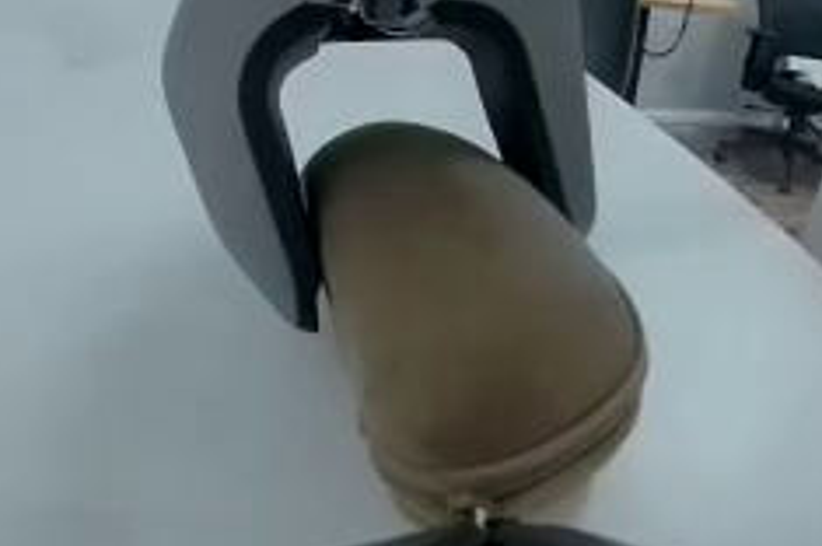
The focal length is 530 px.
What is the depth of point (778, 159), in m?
2.577
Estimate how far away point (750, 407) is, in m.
0.162
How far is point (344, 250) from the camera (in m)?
0.138
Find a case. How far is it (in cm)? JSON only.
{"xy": [470, 320], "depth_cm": 10.9}
